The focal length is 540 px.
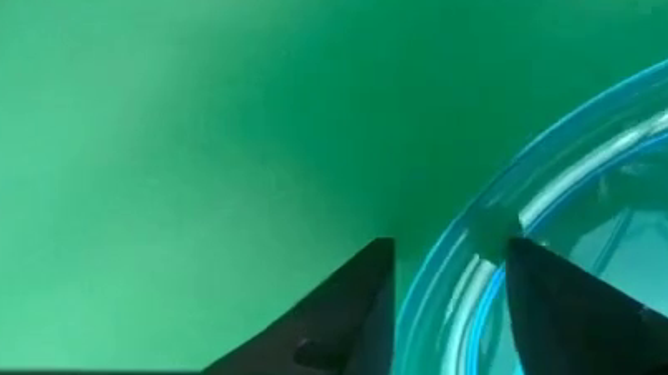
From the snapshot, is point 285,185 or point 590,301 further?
point 285,185

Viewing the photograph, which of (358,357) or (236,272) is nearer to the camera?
(358,357)

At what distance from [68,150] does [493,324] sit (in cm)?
9.2

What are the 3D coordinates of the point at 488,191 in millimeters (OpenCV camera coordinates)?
(31, 1, 105)

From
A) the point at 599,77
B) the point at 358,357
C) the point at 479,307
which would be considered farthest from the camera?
the point at 479,307

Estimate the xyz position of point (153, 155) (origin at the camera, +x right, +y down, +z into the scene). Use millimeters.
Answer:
(-32, -6, 101)

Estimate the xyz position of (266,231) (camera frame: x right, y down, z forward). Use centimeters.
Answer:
(-1.3, 0.8, 10.5)

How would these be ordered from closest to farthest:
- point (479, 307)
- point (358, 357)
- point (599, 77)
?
point (358, 357) → point (599, 77) → point (479, 307)

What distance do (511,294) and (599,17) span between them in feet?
0.179

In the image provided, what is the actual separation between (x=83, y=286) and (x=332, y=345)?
0.234 ft

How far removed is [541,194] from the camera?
4.14 inches

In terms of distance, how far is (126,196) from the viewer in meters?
0.106

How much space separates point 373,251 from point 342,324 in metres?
0.028

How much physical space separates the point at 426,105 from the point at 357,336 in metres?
0.046

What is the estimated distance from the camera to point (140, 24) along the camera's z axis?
92 mm

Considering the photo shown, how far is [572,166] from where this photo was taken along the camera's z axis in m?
0.102

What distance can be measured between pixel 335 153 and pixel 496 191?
0.109 ft

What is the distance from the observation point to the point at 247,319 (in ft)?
0.375

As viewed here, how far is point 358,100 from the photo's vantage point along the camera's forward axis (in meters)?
0.096

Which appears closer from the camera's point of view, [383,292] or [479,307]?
[383,292]

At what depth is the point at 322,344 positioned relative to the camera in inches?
2.57

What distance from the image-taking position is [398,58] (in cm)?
9.3

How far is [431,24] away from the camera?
9.0 cm
